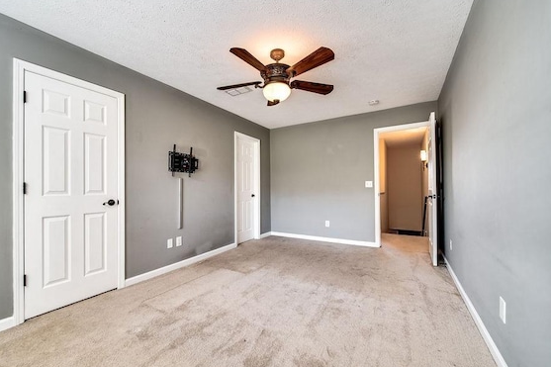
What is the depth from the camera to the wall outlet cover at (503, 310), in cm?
138.2
